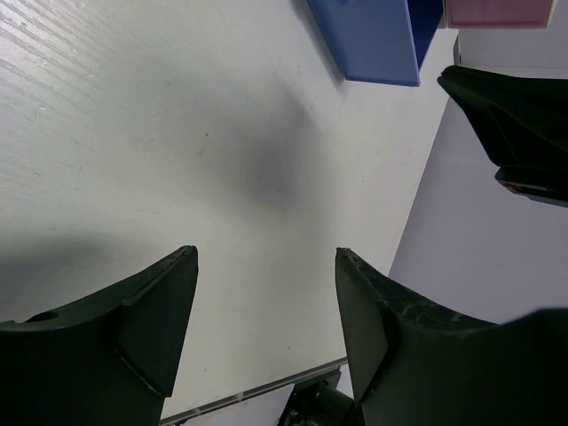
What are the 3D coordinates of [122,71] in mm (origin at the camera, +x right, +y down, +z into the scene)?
(-78, -73, 174)

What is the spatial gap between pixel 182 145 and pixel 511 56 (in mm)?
857

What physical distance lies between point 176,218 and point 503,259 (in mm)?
731

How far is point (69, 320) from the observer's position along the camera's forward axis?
70 mm

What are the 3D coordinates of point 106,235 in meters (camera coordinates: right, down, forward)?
(-0.094, 0.011, 0.191)

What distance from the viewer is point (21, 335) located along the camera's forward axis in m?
0.05

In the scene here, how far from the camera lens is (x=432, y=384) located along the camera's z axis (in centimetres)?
5.9

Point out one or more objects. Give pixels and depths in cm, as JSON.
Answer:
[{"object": "white table", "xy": [134, 133], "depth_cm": 18.8}]

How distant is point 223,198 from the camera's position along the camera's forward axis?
0.26 m

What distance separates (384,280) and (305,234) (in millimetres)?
284

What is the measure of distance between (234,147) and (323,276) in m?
0.26

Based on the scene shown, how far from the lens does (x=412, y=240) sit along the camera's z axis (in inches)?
32.01

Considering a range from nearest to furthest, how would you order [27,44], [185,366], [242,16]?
[27,44] → [242,16] → [185,366]

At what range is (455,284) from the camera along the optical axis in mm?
748

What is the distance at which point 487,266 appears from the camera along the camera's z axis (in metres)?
0.73

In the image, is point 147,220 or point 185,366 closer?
point 147,220

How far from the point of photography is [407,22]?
0.25m

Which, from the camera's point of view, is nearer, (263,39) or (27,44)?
(27,44)
